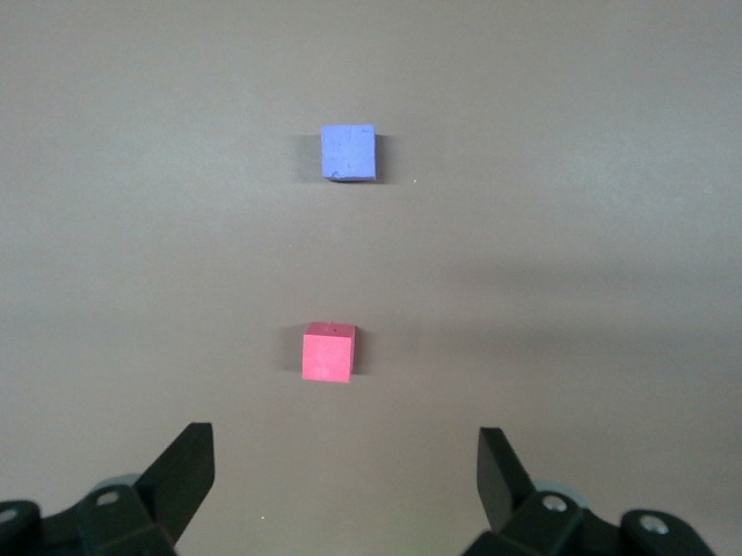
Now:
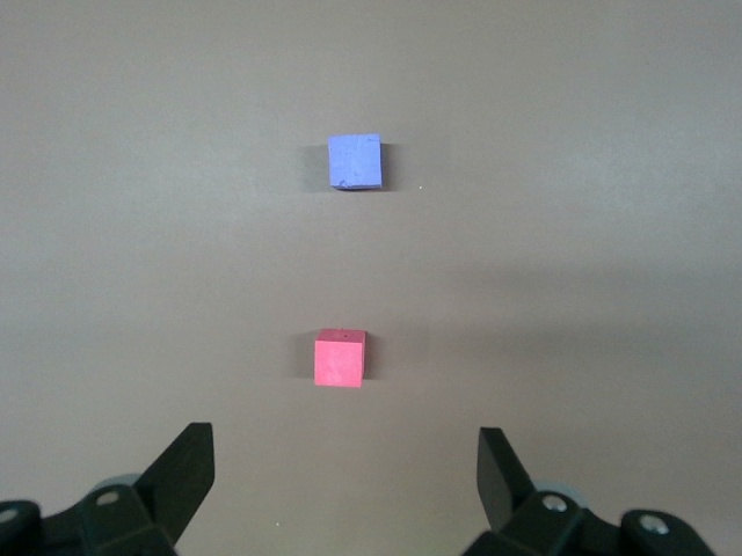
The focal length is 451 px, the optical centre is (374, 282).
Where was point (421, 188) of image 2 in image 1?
[416, 181]
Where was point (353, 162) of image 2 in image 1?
[346, 153]
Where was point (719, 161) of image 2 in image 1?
[719, 162]
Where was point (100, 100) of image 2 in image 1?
[88, 82]
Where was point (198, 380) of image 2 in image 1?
[185, 371]
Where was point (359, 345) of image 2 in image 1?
[349, 340]
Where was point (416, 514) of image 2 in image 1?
[403, 511]
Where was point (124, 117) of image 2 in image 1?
[113, 101]
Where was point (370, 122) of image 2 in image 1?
[365, 112]
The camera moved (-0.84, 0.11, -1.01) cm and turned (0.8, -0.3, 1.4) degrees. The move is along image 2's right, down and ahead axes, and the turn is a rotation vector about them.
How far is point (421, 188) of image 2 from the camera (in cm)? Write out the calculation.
In image 1: (416, 181)
Lens distortion: small
Without the rotation = (416, 181) rotated by (-0.8, 0.3, -1.4) degrees = (416, 187)
Parallax in x = 416 − 421 = -5 px, too small to triangulate
Estimated depth ≈ 58.9 cm
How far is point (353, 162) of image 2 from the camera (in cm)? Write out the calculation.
In image 1: (346, 153)
Lens distortion: small
Without the rotation = (346, 153) rotated by (-0.8, 0.3, -1.4) degrees = (345, 161)
Parallax in x = 345 − 353 = -8 px, too small to triangulate
Estimated depth ≈ 53.2 cm
